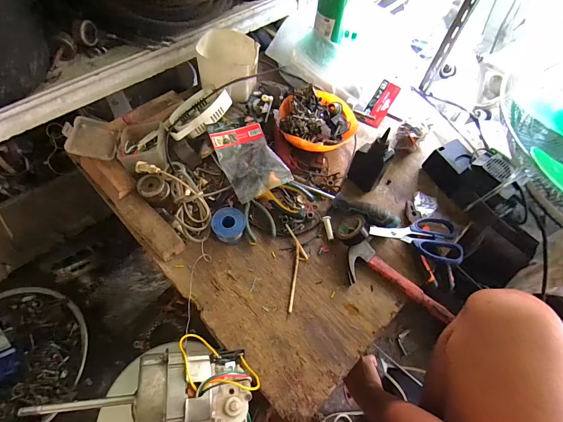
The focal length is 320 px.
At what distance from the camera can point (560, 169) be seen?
51.1cm

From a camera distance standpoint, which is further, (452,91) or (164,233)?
(452,91)

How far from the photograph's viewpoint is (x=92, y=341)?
0.72 m

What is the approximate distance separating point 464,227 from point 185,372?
516 millimetres

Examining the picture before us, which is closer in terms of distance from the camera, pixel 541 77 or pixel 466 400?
pixel 466 400

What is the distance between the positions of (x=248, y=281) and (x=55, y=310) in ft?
1.59

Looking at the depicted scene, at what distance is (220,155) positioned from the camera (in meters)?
0.57

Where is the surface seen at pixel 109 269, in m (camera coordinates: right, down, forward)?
(-0.462, 0.156, 0.830)

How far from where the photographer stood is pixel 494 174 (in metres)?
0.51

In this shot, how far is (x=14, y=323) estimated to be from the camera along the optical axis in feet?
2.21

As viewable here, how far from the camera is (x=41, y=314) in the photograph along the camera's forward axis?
67.6cm

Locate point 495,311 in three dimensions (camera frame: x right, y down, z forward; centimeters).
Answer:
(26.1, 12.2, 39.7)

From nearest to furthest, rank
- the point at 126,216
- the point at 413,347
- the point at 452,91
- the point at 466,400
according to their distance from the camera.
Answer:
1. the point at 466,400
2. the point at 126,216
3. the point at 413,347
4. the point at 452,91

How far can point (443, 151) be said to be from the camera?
586 millimetres

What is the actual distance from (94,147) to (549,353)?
68.7cm

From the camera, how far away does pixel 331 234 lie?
0.54 m

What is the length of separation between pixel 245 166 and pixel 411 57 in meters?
0.59

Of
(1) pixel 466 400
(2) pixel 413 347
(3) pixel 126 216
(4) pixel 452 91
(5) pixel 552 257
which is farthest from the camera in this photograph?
(4) pixel 452 91

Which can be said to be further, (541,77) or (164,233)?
(541,77)

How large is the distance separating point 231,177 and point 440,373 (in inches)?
17.34

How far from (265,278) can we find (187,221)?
164 millimetres

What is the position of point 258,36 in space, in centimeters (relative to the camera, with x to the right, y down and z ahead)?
(-6.6, -48.2, 87.1)

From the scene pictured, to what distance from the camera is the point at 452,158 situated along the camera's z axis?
577 mm
